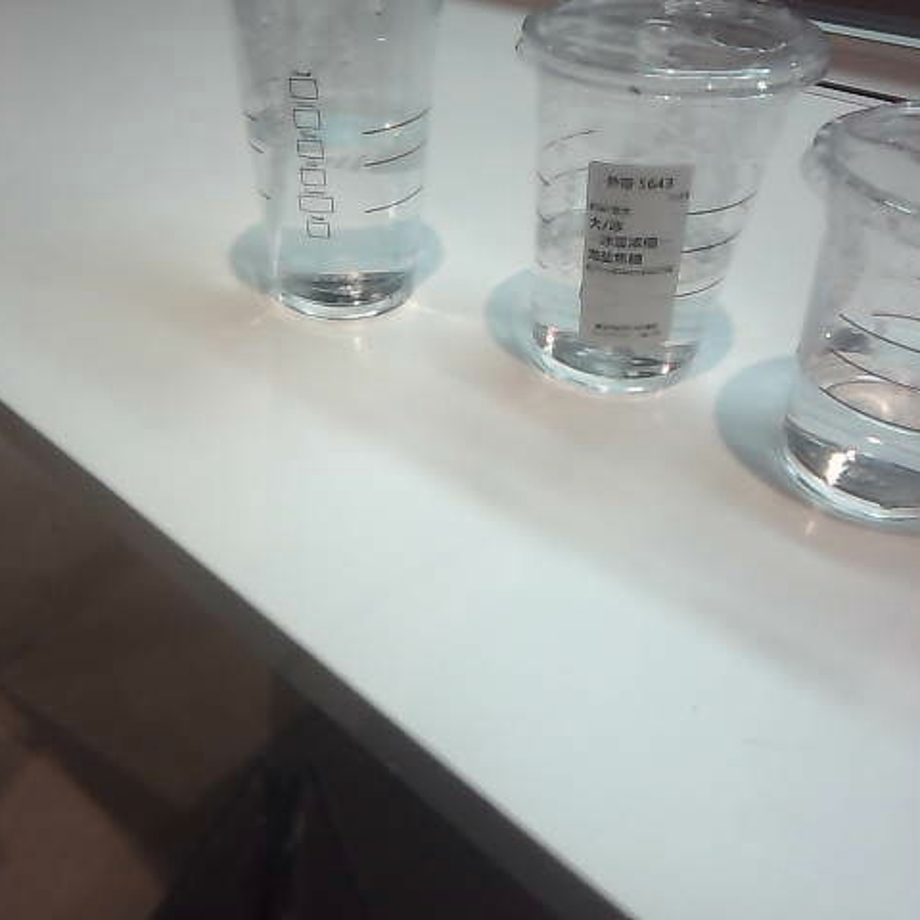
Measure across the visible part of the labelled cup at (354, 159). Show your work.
Real size ≈ 7.0 cm
Endpoints: (253, 159), (424, 159)
Size in pixels = 424 − 253 = 171 px
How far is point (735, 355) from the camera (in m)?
0.355
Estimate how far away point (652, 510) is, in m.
0.286
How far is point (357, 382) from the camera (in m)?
0.345
